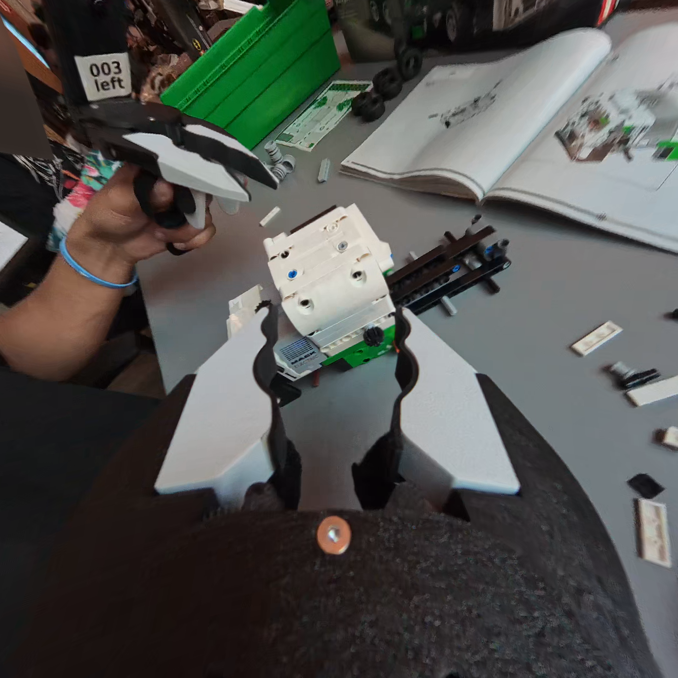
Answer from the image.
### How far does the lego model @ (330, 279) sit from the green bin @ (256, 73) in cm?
48.2

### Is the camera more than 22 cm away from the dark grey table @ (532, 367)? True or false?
false

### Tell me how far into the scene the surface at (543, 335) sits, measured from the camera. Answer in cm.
17.9

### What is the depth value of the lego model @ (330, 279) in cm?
15.2

